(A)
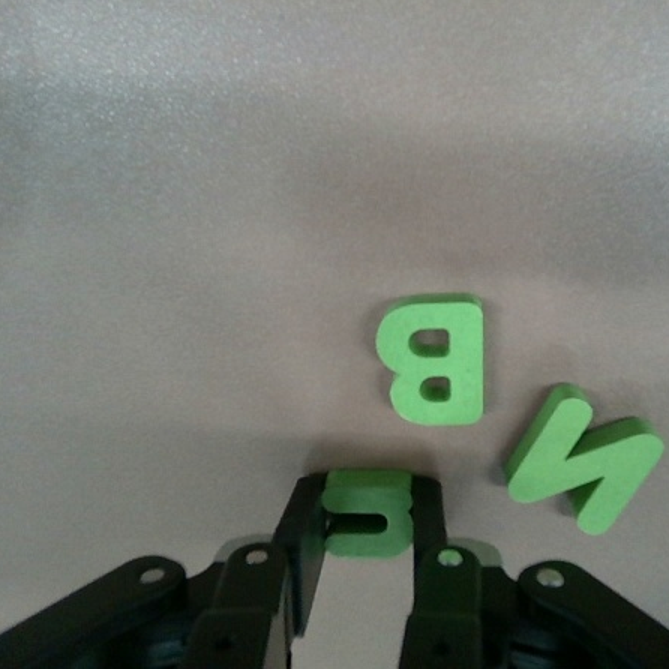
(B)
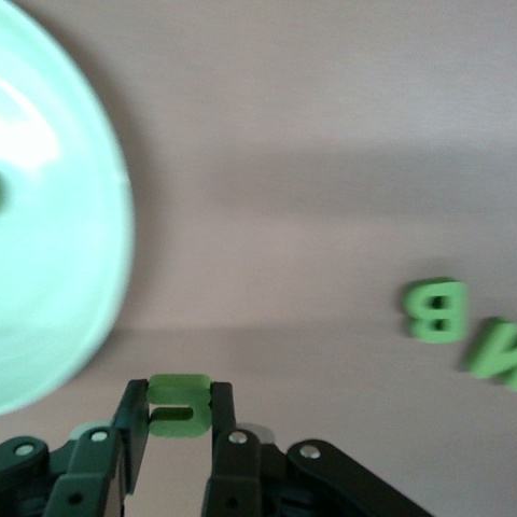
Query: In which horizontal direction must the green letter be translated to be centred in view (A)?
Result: left
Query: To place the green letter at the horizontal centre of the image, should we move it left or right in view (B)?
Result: left
